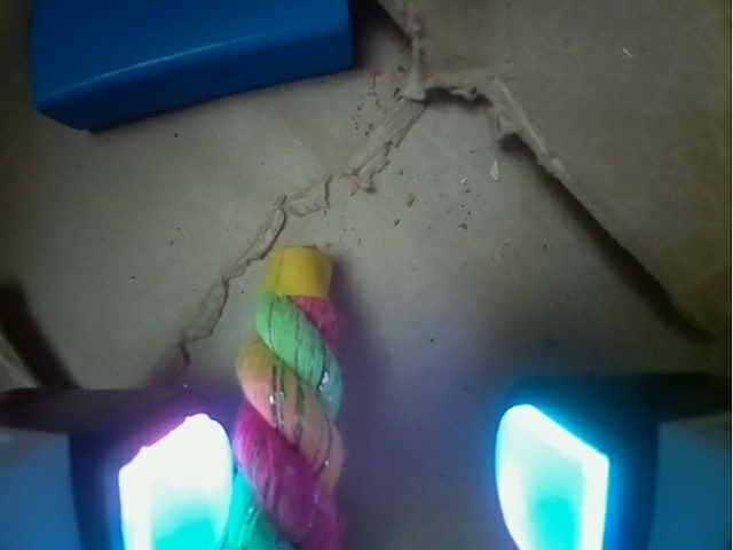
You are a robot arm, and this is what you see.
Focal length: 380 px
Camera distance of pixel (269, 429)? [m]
0.064 m

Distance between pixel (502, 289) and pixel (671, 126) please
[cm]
5.0 cm

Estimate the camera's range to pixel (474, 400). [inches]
3.1 in

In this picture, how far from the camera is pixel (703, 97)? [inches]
2.9 in

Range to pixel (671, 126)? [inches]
2.9 in

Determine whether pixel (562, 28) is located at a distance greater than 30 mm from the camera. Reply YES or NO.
YES

